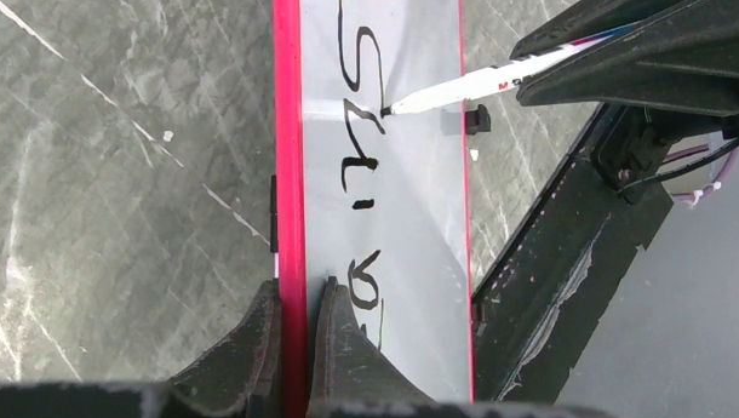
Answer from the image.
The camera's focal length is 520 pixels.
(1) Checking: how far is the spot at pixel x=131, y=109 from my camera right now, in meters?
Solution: 0.322 m, roughly.
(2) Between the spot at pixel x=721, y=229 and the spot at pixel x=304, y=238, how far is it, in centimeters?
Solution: It's about 60.4 cm.
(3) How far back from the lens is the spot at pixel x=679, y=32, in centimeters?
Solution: The spot at pixel x=679, y=32 sits about 16.4 cm away.
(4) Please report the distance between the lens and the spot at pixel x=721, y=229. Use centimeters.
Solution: The depth is 58.7 cm.
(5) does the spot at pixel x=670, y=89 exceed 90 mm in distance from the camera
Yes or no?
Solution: Yes.
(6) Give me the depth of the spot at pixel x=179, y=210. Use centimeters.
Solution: 33.0 cm.
